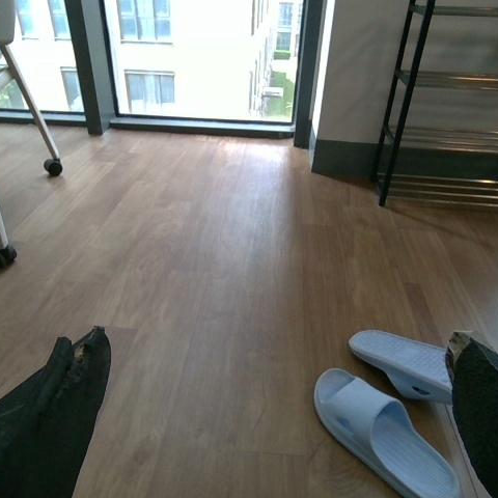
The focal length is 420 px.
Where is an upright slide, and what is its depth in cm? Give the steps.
Pixel: (383, 432)
Opposite edges: (366, 464), (408, 415)
Size in the image = √((408 - 366)² + (464 - 415)²) = 65 px
Real size ≈ 9.2 cm
Distance from the camera = focal length · real size / size in the image = 420 · 9.2 / 65 = 59.4 cm
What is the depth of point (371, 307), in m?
0.85
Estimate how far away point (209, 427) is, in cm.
62.7
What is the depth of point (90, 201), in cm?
126.5
